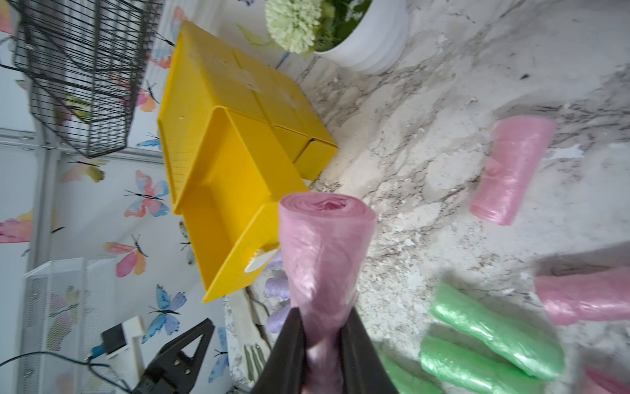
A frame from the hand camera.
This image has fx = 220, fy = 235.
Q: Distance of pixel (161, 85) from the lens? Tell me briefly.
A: Pixel (161, 85) sits about 52.0 centimeters away.
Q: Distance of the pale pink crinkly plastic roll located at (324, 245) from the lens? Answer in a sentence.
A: The pale pink crinkly plastic roll located at (324, 245) sits about 7.3 centimeters away.
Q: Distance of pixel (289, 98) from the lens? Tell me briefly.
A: Pixel (289, 98) sits about 39.6 centimeters away.
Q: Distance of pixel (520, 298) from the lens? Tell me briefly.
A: Pixel (520, 298) sits about 23.5 centimeters away.
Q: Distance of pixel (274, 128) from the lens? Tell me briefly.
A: Pixel (274, 128) sits about 29.6 centimeters away.
